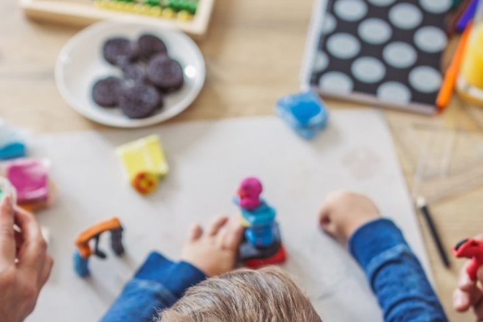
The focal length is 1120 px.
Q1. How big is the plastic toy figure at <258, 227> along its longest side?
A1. Roughly 0.09 m.

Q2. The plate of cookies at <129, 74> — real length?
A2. Roughly 0.18 m.

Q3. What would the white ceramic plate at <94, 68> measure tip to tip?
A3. Roughly 0.18 m.

